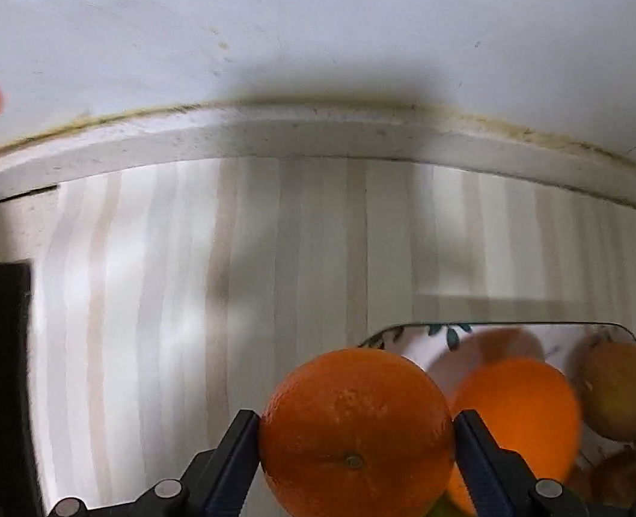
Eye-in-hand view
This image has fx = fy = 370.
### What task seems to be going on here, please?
The gripper seems to be picking up or placing an orange beside a dish of fruit.

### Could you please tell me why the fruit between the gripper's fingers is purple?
The fruit between the gripper's fingers is actually orange, not purple.

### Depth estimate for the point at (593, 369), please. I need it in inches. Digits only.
6.6

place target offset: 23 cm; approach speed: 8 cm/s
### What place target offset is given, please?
The place target offset is given as 23 cm.

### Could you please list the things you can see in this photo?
Oranges, other round produce, a patterned dish, a striped surface, a pale ledge and black gripper fingers.

